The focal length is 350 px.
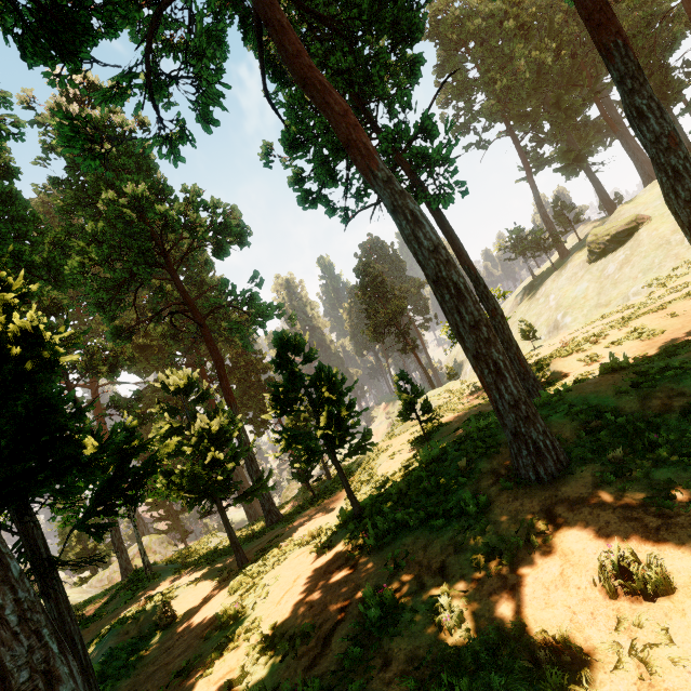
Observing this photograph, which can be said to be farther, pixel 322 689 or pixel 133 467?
pixel 133 467

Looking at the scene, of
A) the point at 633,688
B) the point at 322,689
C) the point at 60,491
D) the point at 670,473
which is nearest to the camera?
the point at 633,688

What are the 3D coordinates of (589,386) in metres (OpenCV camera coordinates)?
(6.54, 1.10, 9.27)

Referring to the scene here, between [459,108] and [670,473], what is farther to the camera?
[459,108]

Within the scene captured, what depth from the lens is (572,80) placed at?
2126 inches

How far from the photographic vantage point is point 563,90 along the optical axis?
5447cm

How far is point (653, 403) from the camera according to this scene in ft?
24.9

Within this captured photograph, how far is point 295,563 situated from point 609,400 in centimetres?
972

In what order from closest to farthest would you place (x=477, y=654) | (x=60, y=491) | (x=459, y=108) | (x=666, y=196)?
(x=477, y=654) < (x=60, y=491) < (x=666, y=196) < (x=459, y=108)

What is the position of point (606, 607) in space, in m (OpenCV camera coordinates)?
(3.14, 3.15, 4.18)

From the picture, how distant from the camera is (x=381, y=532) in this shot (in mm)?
8531

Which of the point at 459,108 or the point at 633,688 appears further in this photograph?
the point at 459,108

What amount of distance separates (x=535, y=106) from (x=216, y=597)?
8068cm

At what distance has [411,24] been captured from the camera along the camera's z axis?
1255 cm

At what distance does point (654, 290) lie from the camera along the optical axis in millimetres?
28409

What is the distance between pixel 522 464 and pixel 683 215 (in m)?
7.82

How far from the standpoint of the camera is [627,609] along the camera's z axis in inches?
158

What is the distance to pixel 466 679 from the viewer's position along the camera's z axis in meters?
4.02

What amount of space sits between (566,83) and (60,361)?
74.1m

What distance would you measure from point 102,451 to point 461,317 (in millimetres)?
7188

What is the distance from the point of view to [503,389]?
710 centimetres

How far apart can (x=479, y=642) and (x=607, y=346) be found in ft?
50.4

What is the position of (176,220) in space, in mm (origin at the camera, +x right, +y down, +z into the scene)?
(-8524, -6336, 17462)
